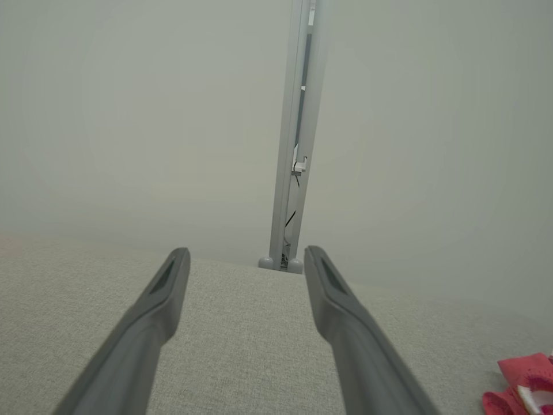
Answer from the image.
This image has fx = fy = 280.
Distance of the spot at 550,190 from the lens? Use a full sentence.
The spot at 550,190 sits 60.5 centimeters from the camera.

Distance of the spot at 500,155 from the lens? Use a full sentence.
The spot at 500,155 sits 60.3 centimeters from the camera.

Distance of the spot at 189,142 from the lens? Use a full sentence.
The spot at 189,142 sits 65.5 centimeters from the camera.

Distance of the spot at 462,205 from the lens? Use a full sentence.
The spot at 462,205 sits 63.3 centimeters from the camera.

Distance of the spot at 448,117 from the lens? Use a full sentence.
The spot at 448,117 sits 60.0 centimeters from the camera.

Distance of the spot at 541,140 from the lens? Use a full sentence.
The spot at 541,140 sits 58.8 centimeters from the camera.

